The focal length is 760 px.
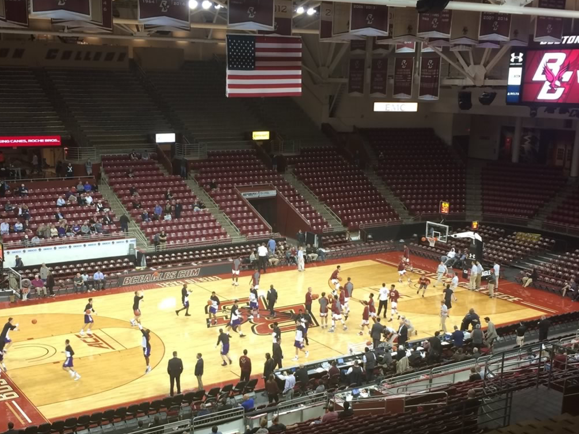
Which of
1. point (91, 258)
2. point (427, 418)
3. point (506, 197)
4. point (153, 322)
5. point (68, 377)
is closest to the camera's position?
point (427, 418)

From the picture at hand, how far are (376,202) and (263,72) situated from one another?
61.9 ft

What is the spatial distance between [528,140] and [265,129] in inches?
581

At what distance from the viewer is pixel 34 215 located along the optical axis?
31797 millimetres

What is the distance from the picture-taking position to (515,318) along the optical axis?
26.9 meters

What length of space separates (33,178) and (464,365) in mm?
22846

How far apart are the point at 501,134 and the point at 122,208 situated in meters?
22.8

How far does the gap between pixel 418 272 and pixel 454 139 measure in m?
15.6

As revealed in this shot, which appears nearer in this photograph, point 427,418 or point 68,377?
point 427,418

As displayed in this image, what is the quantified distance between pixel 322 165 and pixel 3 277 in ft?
64.4

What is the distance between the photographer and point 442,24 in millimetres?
20774

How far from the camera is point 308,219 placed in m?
38.0

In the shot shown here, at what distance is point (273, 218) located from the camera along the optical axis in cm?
3973

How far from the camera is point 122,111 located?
39.9 m

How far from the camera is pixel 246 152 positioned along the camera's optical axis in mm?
41287

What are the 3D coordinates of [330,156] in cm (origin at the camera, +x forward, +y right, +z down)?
(4338, 227, -340)

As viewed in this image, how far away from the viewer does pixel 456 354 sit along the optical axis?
68.2 ft

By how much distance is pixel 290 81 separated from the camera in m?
23.5

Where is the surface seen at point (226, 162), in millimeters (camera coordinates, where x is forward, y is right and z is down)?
(39870, -3329, -2828)

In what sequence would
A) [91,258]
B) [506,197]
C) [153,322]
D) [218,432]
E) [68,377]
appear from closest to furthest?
1. [218,432]
2. [68,377]
3. [153,322]
4. [91,258]
5. [506,197]

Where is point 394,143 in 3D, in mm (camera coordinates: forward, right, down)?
(45601, 6192, -4295)

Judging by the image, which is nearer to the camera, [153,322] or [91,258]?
[153,322]

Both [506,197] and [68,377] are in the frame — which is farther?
[506,197]
